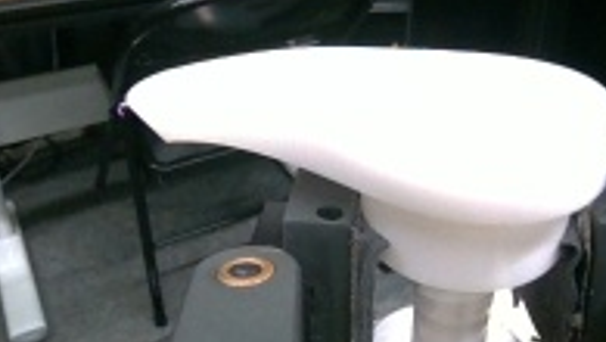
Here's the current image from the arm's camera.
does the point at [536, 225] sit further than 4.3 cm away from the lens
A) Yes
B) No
A)

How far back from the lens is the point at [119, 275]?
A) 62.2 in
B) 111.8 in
A)

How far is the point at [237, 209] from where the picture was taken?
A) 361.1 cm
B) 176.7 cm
B)

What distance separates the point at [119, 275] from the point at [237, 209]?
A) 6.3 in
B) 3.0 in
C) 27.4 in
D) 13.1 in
D)

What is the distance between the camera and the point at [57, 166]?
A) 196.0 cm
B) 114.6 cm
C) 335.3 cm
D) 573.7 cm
A)

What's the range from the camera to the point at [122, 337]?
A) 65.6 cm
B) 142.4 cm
B)

